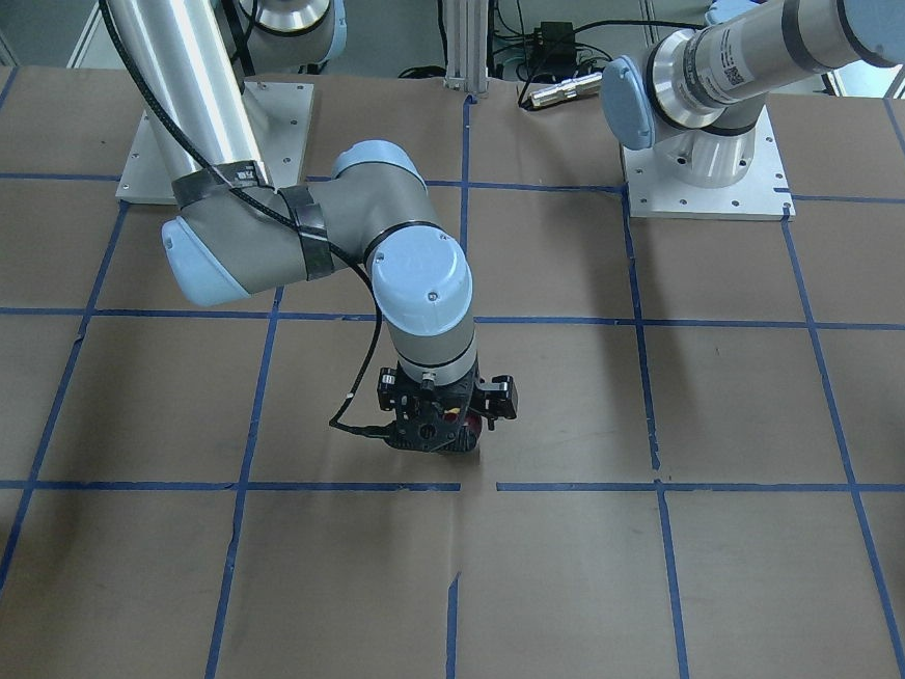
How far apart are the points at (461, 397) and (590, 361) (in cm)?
31.4
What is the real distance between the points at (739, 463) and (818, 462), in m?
0.10
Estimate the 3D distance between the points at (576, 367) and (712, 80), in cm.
37.3
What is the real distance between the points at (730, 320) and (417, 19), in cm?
181.8
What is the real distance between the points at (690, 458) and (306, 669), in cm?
49.4
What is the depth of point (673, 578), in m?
0.81
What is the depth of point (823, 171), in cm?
114.8
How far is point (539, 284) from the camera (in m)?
1.00
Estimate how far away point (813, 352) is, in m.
0.97
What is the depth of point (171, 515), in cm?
82.2
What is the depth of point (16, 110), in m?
1.12
